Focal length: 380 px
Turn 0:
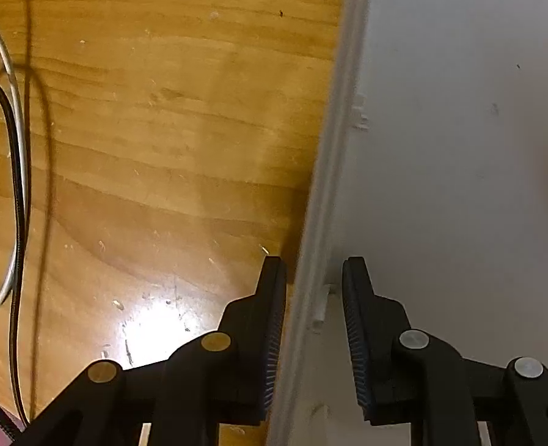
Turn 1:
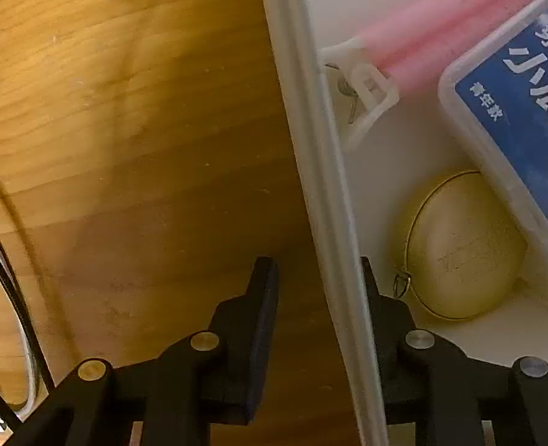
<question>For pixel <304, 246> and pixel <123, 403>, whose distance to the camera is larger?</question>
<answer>Pixel <304, 246></answer>
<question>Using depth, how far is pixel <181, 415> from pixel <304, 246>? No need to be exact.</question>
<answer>74 mm</answer>
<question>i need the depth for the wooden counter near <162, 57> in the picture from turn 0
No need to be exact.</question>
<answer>292 mm</answer>
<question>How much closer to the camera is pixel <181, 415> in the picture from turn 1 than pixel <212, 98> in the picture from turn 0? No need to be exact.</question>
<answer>228 mm</answer>
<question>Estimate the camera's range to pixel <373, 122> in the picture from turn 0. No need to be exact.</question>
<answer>270 mm</answer>
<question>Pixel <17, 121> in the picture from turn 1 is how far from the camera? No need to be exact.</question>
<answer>110 mm</answer>
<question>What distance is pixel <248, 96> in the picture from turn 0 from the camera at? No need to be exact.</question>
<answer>287 mm</answer>
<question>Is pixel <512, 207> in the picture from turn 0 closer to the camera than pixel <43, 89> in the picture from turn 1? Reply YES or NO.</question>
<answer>NO</answer>
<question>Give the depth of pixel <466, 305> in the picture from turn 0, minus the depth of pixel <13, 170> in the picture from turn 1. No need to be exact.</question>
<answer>163 mm</answer>
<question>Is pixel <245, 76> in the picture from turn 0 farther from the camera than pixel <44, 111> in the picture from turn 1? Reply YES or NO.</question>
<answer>YES</answer>
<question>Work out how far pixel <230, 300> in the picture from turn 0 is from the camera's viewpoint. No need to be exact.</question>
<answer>314 mm</answer>
